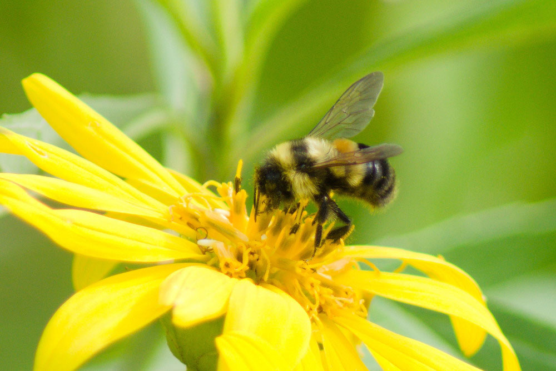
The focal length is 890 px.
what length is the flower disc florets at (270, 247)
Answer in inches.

0.7 inches

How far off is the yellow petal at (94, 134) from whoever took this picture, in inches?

2.8 inches

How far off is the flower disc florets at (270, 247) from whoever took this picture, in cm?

7.3 centimeters

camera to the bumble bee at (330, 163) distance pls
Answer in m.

0.074 meters

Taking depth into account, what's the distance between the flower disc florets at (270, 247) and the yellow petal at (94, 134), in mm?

17 millimeters

